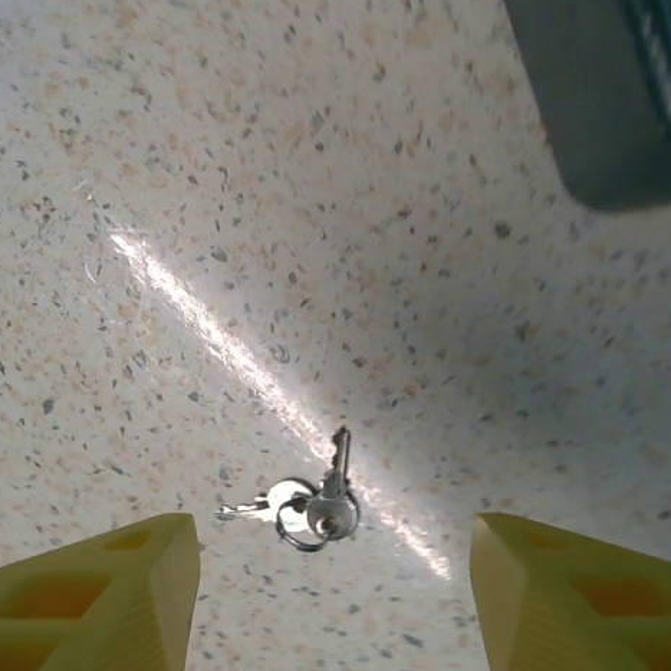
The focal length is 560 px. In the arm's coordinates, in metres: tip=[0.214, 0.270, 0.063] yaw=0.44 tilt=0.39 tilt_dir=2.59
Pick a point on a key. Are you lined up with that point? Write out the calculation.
Key: at (326, 512)
Spot straight below the gripper: (378, 439)
Gap right in the picture ≈ -0.015 m
Gap up in the picture ≈ -0.022 m
Picture right, in the arm's axes = (cos(yaw), sin(yaw)) = (cos(0.44), sin(0.44)) = (0.905, 0.426)
Picture up, in the arm's axes = (-sin(yaw), cos(yaw)) = (-0.426, 0.905)
Move = gap right * picture right + gap up * picture up = -0.015 * (0.905, 0.426) + (-0.022) * (-0.426, 0.905) = (-0.004, -0.026) m
Target = tip + move = (0.214, 0.270) + (-0.004, -0.026) = (0.210, 0.244) m
Length of the move = sqrt((-0.004)^2 + (-0.026)^2) = 0.026 m
Lined up (within 0.02 m)? 0.026 >= 0.02, so no
